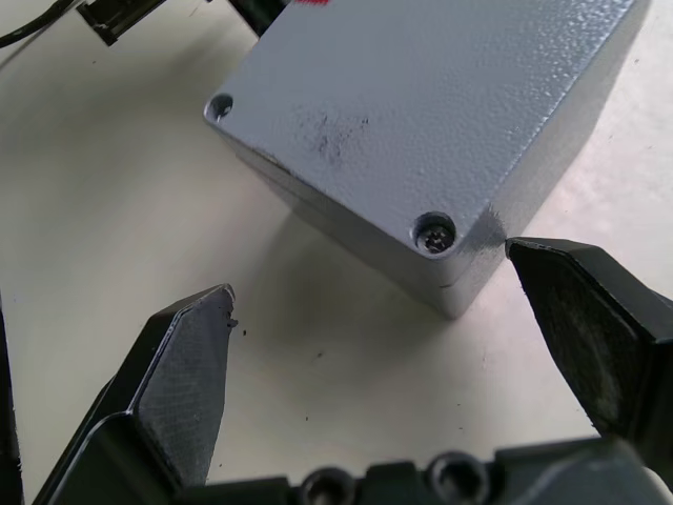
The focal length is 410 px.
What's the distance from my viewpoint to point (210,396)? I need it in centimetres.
Looks like 9 centimetres.
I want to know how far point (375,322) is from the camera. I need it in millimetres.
I'd say 130 millimetres.
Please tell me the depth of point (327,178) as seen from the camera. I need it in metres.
It's 0.08 metres away.
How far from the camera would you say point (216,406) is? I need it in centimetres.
Its depth is about 9 centimetres.
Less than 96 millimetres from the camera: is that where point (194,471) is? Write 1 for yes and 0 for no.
1
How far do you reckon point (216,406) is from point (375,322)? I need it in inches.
About 2 inches, straight-line.
